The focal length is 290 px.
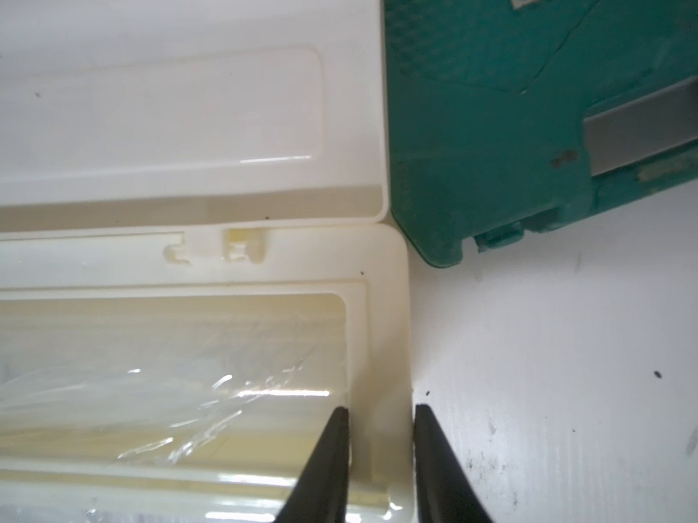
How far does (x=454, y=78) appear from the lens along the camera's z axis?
11.1 centimetres

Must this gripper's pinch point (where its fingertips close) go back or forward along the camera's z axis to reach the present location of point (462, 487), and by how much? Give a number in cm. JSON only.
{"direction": "back", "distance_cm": 3.2}

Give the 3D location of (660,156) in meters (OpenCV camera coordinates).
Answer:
(0.134, -0.042, 0.113)

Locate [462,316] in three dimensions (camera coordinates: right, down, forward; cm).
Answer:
(6.5, 2.9, 16.0)

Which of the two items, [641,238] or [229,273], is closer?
[229,273]

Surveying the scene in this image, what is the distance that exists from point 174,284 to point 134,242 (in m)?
0.020

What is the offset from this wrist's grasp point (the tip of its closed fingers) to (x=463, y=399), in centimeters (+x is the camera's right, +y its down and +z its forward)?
(5.6, 2.3, 6.5)

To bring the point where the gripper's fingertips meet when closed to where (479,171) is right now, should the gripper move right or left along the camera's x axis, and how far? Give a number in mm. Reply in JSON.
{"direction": "right", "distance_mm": 41}

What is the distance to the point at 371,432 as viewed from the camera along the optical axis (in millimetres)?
89

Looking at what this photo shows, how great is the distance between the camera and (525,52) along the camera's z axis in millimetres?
106

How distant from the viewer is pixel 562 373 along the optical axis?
0.494 feet

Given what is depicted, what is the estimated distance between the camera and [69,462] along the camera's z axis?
12.6 centimetres

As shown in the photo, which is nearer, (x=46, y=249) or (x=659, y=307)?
(x=46, y=249)

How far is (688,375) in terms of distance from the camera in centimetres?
13.9

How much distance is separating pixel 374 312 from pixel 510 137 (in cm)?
8.2

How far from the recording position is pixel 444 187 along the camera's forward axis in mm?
112

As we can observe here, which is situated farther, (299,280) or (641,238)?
(641,238)

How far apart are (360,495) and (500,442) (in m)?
0.109

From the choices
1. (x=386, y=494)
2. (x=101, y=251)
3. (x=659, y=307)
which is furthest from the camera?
(x=659, y=307)

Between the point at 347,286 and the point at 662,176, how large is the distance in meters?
0.140

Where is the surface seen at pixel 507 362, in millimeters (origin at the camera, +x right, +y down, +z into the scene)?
(88, 52, 156)

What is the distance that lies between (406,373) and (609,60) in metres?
0.131

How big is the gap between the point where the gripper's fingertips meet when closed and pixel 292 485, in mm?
42

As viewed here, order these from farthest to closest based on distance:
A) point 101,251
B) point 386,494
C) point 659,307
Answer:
point 659,307, point 101,251, point 386,494

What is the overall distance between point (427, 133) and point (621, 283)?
13.2cm

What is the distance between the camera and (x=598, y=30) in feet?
0.332

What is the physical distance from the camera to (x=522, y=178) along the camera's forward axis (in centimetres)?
10.6
